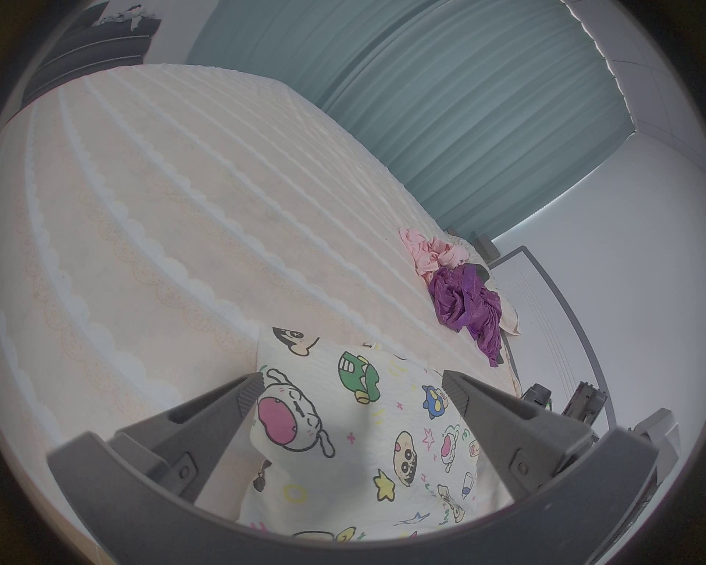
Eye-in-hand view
| nearer the camera, the spot at pixel (478, 321) or the spot at pixel (401, 252) | The spot at pixel (401, 252) |
| depth to the spot at pixel (384, 288) | 309 millimetres |
| estimated depth of the spot at pixel (344, 213) | 349 millimetres |
| the spot at pixel (522, 349) depth value | 818 millimetres |
| sensor-to-spot at pixel (241, 239) distance | 176 millimetres |
| the spot at pixel (335, 170) distance to camera | 440 millimetres |
